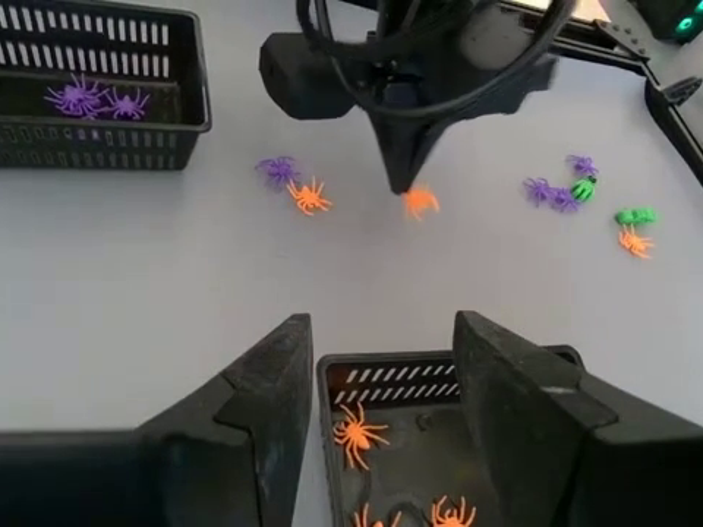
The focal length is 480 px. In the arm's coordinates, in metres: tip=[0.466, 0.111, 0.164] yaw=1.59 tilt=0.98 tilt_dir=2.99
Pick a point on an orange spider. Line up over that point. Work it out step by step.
Orange spider: at (352, 432)
Where the gripper would land: (282, 476)
Error right in the image ≈ 0.035 m
Error up in the image ≈ 0.022 m
Image right, in the arm's axes = (cos(yaw), sin(yaw)) = (cos(1.59), sin(1.59)) = (-0.019, 1.000)
Image up, in the arm's axes = (-sin(yaw), cos(yaw)) = (-1.000, -0.019)
Move = error right * image right + error up * image up = 0.035 * (-0.019, 1.000) + 0.022 * (-1.000, -0.019) = (-0.023, 0.035) m
New position = tip + move = (0.466, 0.111) + (-0.023, 0.035) = (0.443, 0.146) m
Length of the move = sqrt((-0.023)^2 + 0.035^2) = 0.042 m
Already lined up (within 0.02 m)? 0.042 >= 0.02, so no
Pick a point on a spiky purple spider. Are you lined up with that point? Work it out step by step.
Spiky purple spider: at (78, 101)
Where the gripper would land: (282, 476)
Error right in the image ≈ -0.153 m
Error up in the image ≈ 0.218 m
Image right, in the arm's axes = (cos(yaw), sin(yaw)) = (cos(1.59), sin(1.59)) = (-0.019, 1.000)
Image up, in the arm's axes = (-sin(yaw), cos(yaw)) = (-1.000, -0.019)
Move = error right * image right + error up * image up = -0.153 * (-0.019, 1.000) + 0.218 * (-1.000, -0.019) = (-0.215, -0.157) m
New position = tip + move = (0.466, 0.111) + (-0.215, -0.157) = (0.251, -0.046) m
Length of the move = sqrt((-0.215)^2 + (-0.157)^2) = 0.266 m
Lined up (within 0.02 m)? 0.266 >= 0.02, so no
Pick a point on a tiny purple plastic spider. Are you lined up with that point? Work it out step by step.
Tiny purple plastic spider: at (126, 107)
Where the gripper would land: (282, 476)
Error right in the image ≈ -0.124 m
Error up in the image ≈ 0.222 m
Image right, in the arm's axes = (cos(yaw), sin(yaw)) = (cos(1.59), sin(1.59)) = (-0.019, 1.000)
Image up, in the arm's axes = (-sin(yaw), cos(yaw)) = (-1.000, -0.019)
Move = error right * image right + error up * image up = -0.124 * (-0.019, 1.000) + 0.222 * (-1.000, -0.019) = (-0.220, -0.128) m
New position = tip + move = (0.466, 0.111) + (-0.220, -0.128) = (0.246, -0.017) m
Length of the move = sqrt((-0.220)^2 + (-0.128)^2) = 0.255 m
Lined up (within 0.02 m)? 0.255 >= 0.02, so no
